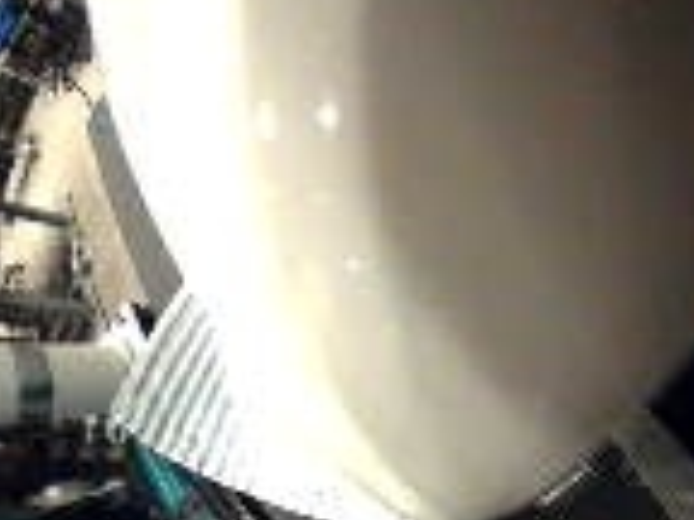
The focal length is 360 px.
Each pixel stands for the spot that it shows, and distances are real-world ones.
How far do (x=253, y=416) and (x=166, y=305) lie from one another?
0.15 meters

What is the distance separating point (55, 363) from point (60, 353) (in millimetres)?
18

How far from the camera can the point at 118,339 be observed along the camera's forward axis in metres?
0.47

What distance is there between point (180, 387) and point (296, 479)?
0.10 metres

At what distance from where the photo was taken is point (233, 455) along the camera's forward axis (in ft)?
0.74

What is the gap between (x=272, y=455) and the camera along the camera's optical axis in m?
0.22

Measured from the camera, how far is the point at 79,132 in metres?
2.50

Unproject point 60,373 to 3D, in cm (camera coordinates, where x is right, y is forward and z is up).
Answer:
(-34.6, 36.8, -13.6)

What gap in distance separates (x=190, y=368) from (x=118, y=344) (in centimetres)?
30.6

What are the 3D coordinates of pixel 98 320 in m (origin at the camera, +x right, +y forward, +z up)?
(-1.414, 1.870, -0.346)

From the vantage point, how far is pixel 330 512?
0.19m

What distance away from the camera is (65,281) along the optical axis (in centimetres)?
219.2

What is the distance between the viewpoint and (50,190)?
2.63 m

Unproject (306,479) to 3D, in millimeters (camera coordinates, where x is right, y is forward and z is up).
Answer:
(-27, 209, -136)

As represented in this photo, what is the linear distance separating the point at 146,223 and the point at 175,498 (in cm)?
35.9

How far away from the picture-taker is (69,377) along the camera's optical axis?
0.38 metres

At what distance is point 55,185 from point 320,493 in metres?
3.48

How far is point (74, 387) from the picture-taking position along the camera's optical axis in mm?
378
